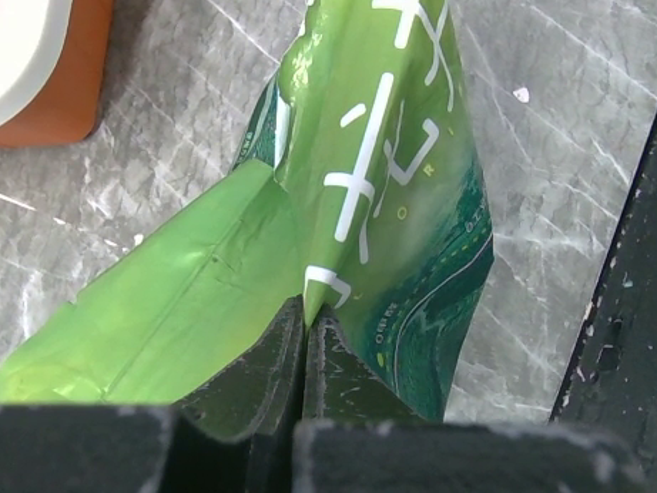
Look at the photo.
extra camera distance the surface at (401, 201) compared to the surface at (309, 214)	2.3 centimetres
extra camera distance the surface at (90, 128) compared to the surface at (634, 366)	7.3 centimetres
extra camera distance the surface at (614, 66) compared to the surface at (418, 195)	15.5 centimetres
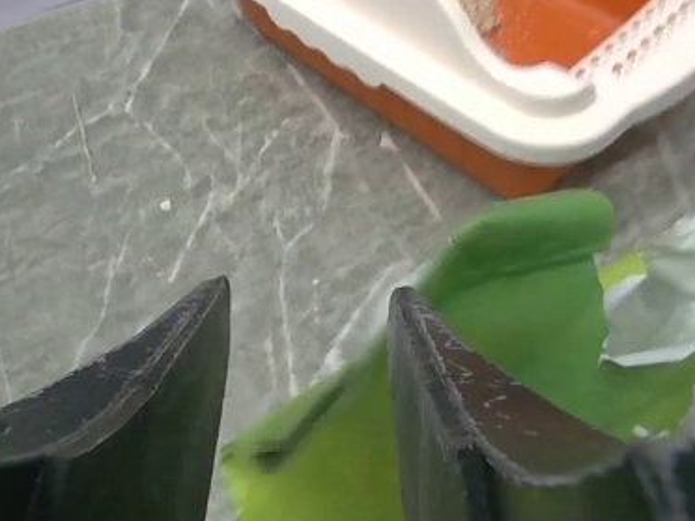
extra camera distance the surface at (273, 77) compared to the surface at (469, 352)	51.3 centimetres
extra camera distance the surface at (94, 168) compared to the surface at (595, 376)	34.7 centimetres
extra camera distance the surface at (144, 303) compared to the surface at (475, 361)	40.3 centimetres
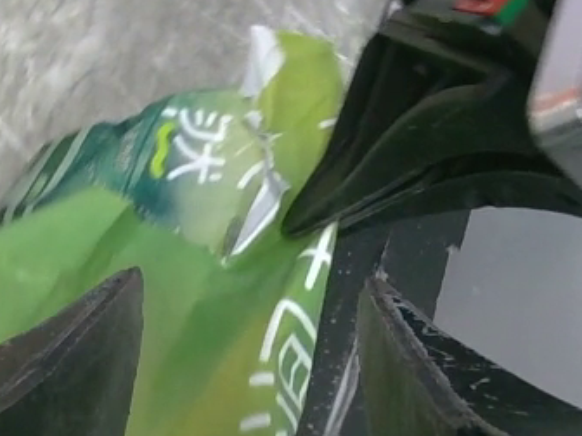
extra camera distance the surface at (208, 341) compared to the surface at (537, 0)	6.9 centimetres
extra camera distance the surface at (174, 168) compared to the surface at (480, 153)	8.2 centimetres
